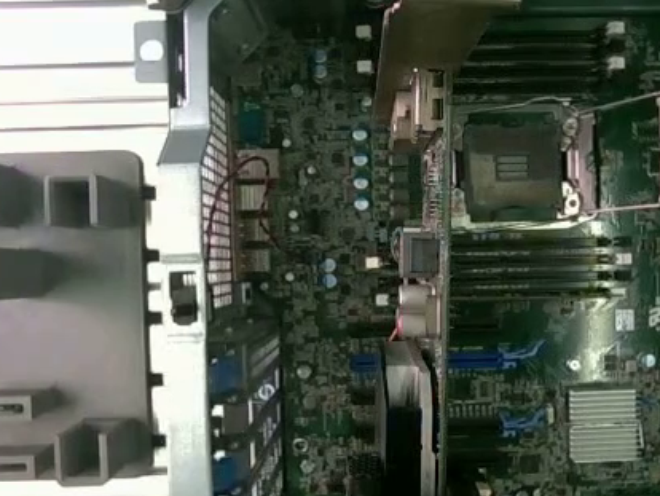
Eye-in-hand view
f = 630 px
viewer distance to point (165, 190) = 23.8 cm.
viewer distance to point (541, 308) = 37.2 cm.
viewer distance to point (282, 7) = 35.6 cm.
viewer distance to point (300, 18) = 37.9 cm.
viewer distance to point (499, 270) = 37.3 cm.
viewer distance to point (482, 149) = 37.6 cm.
